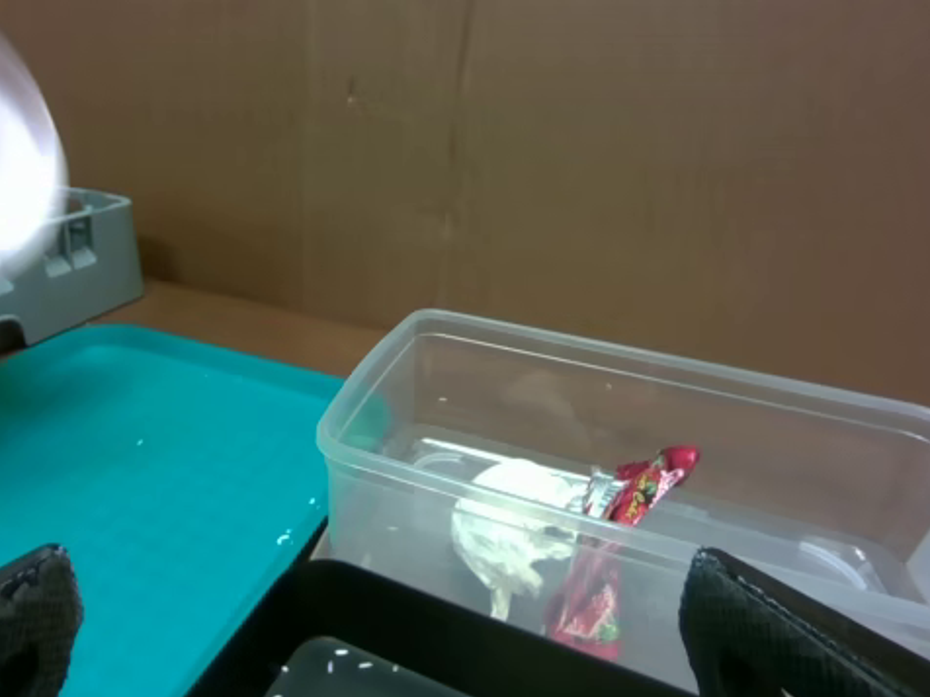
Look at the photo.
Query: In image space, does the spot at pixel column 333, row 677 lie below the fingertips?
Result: yes
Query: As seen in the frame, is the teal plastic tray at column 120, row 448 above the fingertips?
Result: yes
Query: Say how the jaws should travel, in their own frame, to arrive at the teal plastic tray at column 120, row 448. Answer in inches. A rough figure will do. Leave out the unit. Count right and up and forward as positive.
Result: (-7, -7, 12)
